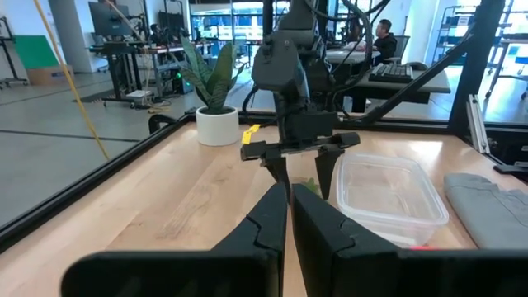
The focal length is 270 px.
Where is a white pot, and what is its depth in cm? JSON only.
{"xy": [219, 132], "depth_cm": 59.0}
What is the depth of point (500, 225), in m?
0.331
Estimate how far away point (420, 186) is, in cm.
36.8
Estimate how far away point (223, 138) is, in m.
0.598
